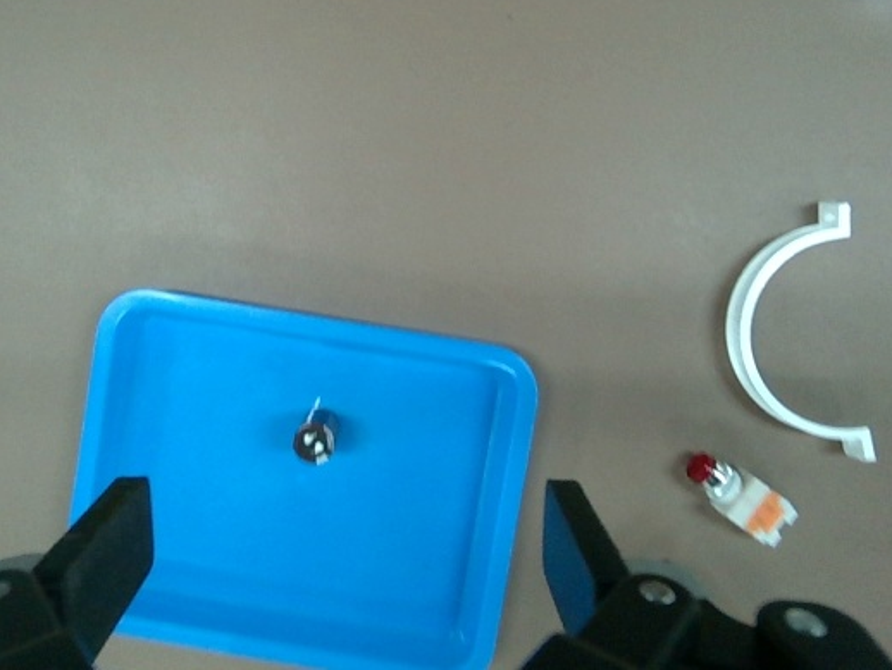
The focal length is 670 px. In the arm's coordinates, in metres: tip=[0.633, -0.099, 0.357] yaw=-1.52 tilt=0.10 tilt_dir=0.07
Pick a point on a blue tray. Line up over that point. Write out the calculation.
Blue tray: pixel (176, 414)
Where the gripper would land: (378, 349)
Error right in the image: about -0.161 m
Error up in the image: about -0.049 m
Image right, in the arm's axes = (cos(yaw), sin(yaw)) = (cos(-1.52), sin(-1.52)) = (0.051, -0.999)
Image up, in the arm's axes = (-sin(yaw), cos(yaw)) = (0.999, 0.051)
Move = error right * image right + error up * image up = -0.161 * (0.051, -0.999) + (-0.049) * (0.999, 0.051) = (-0.057, 0.158) m
Goal = tip + move = (0.633, -0.099) + (-0.057, 0.158) = (0.576, 0.059) m
Distance to move = sqrt((-0.057)^2 + 0.158^2) = 0.168 m
Lined up already (within 0.02 m)? 0.168 >= 0.02, so no
